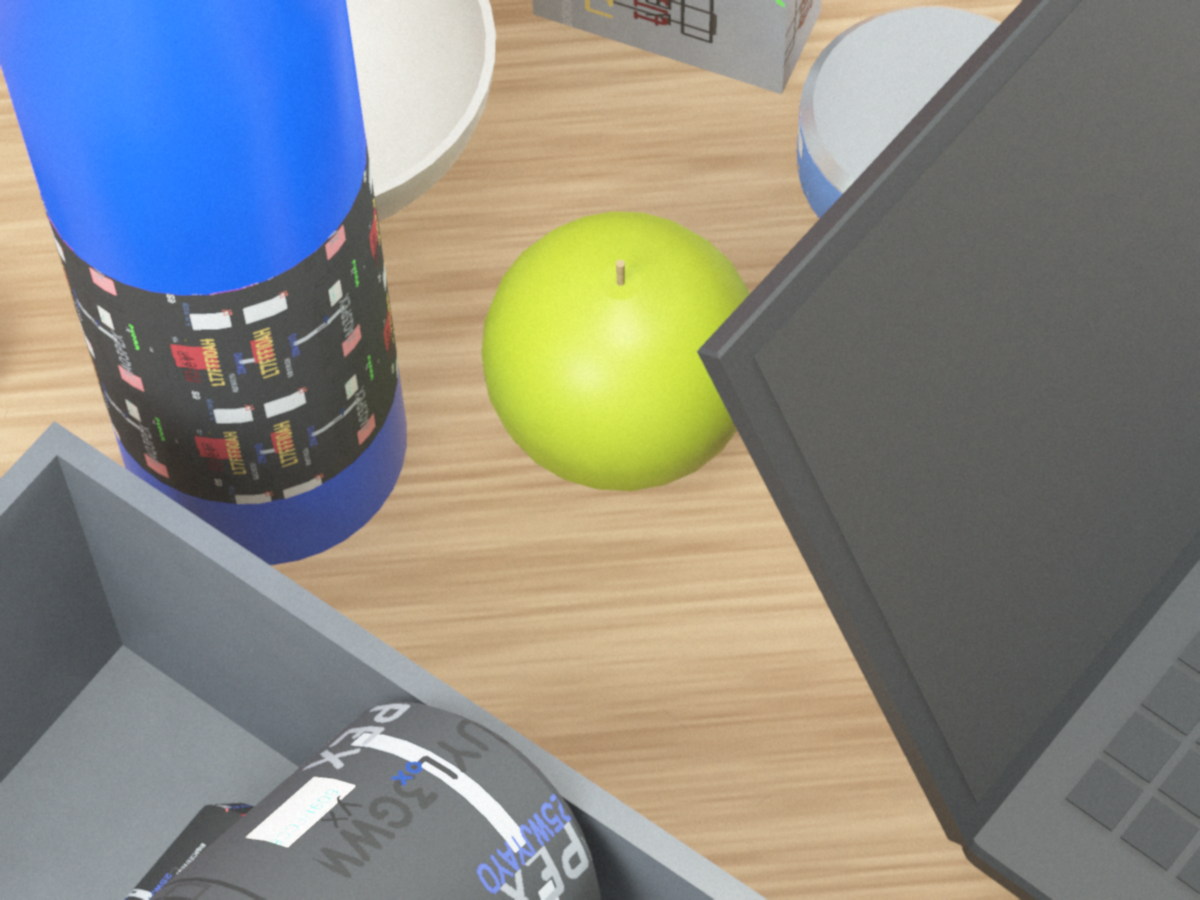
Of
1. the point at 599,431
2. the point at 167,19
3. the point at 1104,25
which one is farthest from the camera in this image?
the point at 599,431

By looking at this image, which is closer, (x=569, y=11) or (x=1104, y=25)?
(x=1104, y=25)

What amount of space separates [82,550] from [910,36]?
1.041ft

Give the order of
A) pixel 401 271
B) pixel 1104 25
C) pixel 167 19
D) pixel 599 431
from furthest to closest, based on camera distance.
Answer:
1. pixel 401 271
2. pixel 599 431
3. pixel 1104 25
4. pixel 167 19

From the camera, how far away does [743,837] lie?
900mm

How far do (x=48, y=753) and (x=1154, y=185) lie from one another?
0.359 m

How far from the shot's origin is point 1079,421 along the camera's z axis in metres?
0.870

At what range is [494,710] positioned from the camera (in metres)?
0.921

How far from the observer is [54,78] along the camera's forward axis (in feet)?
2.439

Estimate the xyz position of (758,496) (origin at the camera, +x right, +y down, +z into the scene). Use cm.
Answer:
(4.9, 1.4, 95.5)

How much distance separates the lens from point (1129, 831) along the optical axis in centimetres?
88.5

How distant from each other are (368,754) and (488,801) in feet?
0.108

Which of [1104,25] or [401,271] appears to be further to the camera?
[401,271]

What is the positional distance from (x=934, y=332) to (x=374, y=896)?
8.40 inches

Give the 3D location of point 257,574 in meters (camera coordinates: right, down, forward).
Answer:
(-0.089, 0.032, 0.810)

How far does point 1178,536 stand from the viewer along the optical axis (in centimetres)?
91.7

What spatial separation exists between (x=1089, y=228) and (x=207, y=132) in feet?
0.822

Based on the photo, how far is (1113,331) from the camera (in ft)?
2.855

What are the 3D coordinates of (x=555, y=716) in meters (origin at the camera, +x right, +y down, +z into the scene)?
(-0.013, 0.079, 0.920)

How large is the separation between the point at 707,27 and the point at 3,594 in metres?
0.313

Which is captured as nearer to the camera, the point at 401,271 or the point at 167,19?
the point at 167,19

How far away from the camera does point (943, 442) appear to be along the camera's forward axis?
2.727 feet

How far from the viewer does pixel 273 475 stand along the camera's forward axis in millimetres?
898
